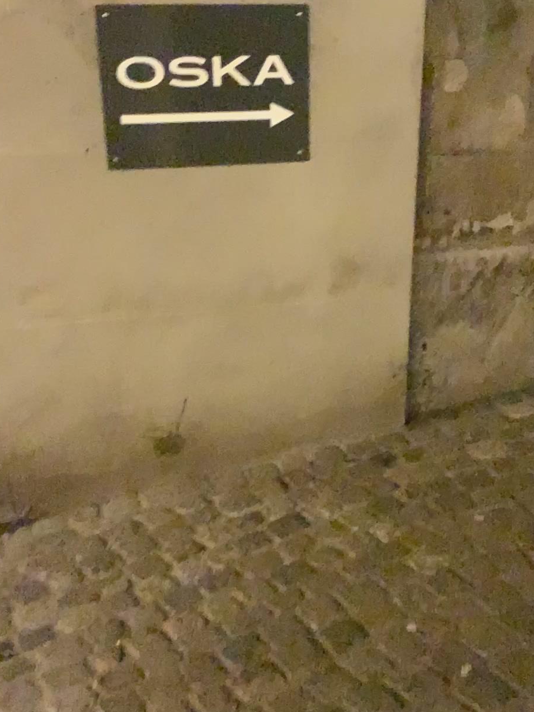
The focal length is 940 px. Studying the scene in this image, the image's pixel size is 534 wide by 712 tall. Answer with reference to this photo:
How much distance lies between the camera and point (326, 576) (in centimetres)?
235

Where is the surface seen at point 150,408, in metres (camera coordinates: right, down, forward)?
(-0.34, 0.16, 2.78)

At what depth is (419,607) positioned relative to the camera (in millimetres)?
2186

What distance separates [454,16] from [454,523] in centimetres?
146

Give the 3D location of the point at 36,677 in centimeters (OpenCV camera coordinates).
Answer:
(-51, 71, 206)

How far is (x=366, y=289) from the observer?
9.37 ft

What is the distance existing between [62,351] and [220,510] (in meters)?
0.63

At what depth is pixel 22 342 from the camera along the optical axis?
2.62 meters

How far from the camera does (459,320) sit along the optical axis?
3.06 metres

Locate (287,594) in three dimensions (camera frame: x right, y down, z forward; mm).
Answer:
(50, 585, 2286)

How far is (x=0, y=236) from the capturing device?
251cm

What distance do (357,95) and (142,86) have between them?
1.98 ft

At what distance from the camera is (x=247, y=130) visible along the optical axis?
2.59m

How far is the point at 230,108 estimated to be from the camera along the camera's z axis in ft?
8.41

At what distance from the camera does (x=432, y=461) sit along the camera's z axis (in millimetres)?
2850

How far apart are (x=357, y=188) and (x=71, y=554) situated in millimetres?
1312

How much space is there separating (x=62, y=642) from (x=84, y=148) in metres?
1.24
